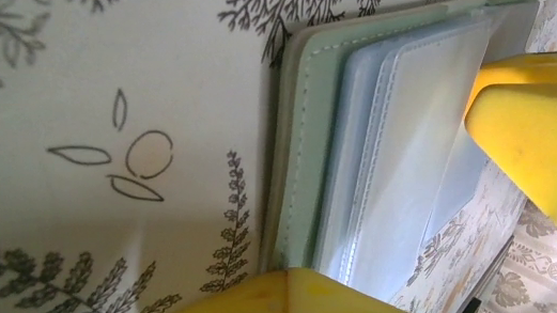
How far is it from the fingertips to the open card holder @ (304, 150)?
3.5 cm.
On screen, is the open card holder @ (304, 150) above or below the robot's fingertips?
Above.
